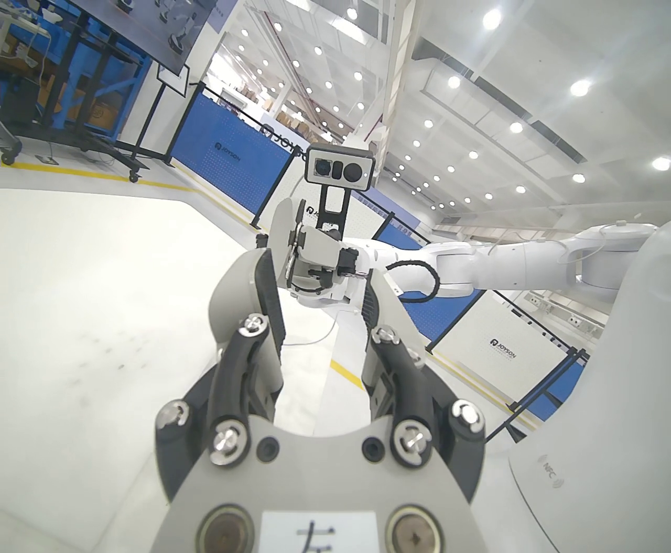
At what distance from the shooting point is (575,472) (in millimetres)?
223

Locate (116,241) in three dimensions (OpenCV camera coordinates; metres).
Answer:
(-0.355, -0.060, 0.411)

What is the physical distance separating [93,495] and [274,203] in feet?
11.30

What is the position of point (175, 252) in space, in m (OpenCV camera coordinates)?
(-0.304, -0.049, 0.500)

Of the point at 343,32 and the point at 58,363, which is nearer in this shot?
the point at 58,363

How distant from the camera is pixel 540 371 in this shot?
10.633 feet

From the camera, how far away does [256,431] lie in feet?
0.21

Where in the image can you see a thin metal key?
(294, 245)

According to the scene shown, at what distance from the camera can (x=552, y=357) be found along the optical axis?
10.411ft

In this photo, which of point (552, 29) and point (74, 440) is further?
point (552, 29)

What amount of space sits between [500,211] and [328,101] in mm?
5516

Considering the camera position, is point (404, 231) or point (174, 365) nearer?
point (174, 365)

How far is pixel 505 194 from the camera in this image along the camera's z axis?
235.29 inches

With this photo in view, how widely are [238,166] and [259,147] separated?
0.38 metres

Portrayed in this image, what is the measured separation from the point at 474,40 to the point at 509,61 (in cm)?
55.9

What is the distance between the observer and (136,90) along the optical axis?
2341 mm

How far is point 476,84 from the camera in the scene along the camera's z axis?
12.691 ft

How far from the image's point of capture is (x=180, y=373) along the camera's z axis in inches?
11.85
